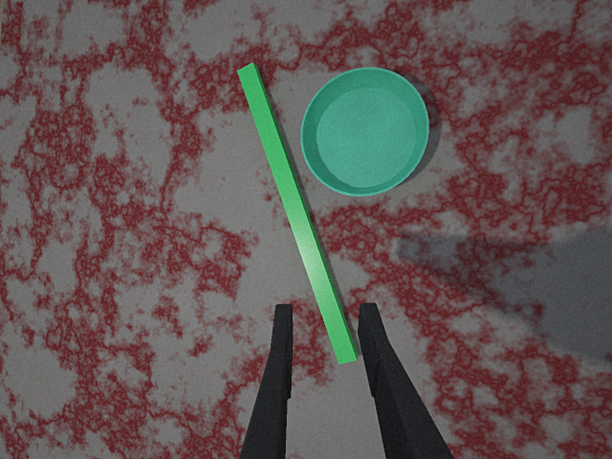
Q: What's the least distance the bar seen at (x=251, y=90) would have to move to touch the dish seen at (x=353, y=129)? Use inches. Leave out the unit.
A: 0.8
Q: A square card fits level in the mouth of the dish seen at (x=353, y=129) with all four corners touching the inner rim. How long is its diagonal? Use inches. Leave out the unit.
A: 3.6
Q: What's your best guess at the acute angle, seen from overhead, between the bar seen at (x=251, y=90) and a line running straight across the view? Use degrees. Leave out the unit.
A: 70
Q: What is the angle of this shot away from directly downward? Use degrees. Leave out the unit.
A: 16
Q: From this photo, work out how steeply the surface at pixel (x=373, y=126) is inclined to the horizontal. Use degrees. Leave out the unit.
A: 0
